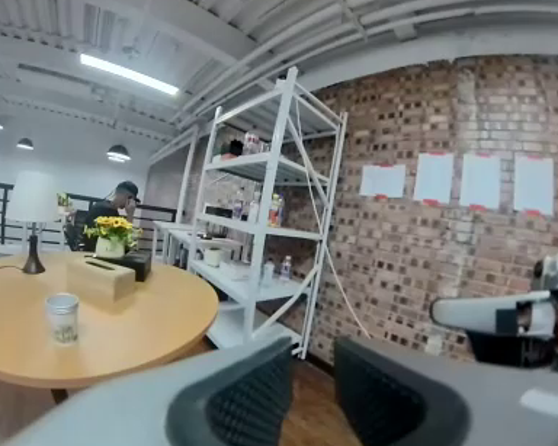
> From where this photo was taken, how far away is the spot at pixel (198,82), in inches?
It's about 103.9 inches away.
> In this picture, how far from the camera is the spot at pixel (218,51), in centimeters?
Roughly 170.6 centimeters from the viewpoint.
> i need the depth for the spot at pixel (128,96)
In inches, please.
About 112.9 inches.
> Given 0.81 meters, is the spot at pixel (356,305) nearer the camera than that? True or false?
False
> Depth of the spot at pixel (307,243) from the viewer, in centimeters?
Its depth is about 158.1 centimeters.
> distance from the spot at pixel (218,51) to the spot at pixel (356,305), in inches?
93.4 inches or so.
